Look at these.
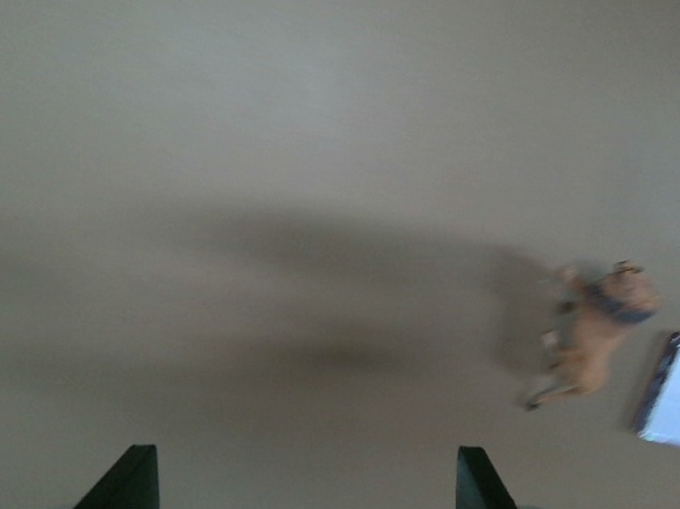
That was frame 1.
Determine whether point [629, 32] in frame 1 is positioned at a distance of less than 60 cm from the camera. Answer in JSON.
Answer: {"estimate": true}
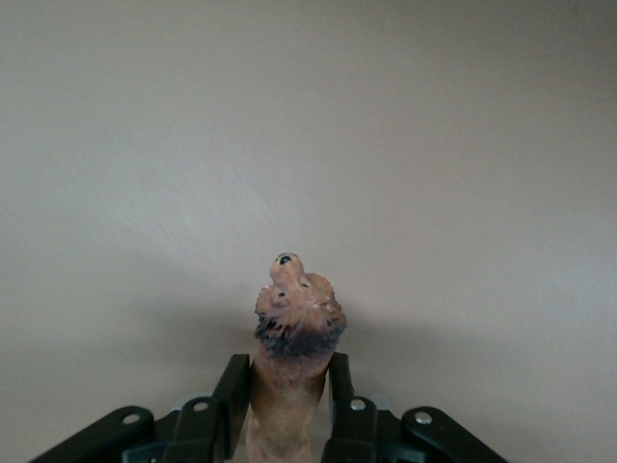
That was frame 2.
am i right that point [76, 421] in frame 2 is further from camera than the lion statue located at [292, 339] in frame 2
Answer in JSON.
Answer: {"estimate": true}
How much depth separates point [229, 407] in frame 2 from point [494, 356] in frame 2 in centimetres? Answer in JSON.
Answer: {"estimate_cm": 9.3}
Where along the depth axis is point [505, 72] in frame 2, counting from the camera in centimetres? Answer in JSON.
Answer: {"estimate_cm": 23.2}
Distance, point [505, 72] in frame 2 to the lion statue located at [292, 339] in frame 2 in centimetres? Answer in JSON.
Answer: {"estimate_cm": 21.4}
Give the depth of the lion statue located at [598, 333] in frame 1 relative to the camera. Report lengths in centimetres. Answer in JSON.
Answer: {"estimate_cm": 33.9}
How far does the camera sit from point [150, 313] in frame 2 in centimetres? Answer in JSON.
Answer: {"estimate_cm": 19.8}
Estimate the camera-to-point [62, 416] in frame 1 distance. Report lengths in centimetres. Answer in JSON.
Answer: {"estimate_cm": 36.5}
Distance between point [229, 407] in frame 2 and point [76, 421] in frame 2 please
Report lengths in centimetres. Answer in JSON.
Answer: {"estimate_cm": 11.9}
